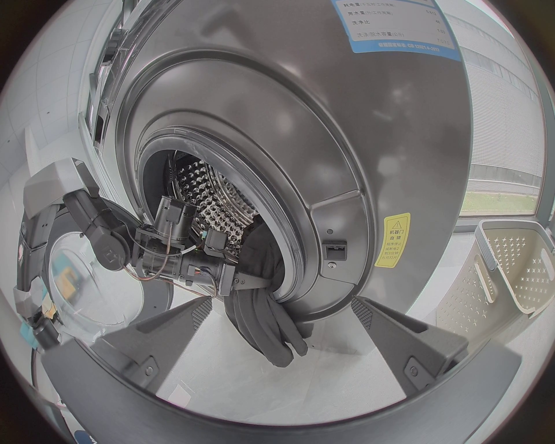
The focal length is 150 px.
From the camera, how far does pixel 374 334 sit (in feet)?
0.22

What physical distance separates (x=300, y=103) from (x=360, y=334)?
1.142 ft

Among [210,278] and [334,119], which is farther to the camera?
[210,278]

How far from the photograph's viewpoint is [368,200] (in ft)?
0.30

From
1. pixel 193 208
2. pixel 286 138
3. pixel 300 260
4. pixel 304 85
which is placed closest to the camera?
pixel 304 85

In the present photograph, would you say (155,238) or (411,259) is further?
(155,238)

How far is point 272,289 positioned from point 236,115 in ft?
0.80

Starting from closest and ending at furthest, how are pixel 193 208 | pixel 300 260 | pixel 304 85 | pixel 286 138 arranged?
pixel 304 85
pixel 286 138
pixel 300 260
pixel 193 208

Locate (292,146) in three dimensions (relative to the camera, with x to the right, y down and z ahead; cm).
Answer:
(1.0, -5.0, 9.4)

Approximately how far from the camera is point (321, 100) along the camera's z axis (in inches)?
2.67

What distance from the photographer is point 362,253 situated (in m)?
0.12

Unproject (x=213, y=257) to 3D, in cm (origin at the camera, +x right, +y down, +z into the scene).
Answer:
(-10.3, 5.6, 22.4)

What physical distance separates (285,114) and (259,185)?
58 mm

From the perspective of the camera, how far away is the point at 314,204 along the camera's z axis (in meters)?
0.12

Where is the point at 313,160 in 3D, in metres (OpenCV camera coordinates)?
(0.023, -0.041, 0.095)

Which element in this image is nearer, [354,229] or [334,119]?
[334,119]

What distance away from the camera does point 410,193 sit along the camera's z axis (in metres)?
0.08

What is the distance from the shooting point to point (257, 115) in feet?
0.29

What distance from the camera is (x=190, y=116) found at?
10.5 cm

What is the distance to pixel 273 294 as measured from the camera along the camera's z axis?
0.24 metres

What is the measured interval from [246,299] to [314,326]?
5.77 inches

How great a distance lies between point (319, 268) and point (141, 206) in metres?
0.38

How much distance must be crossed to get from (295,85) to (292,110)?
15mm
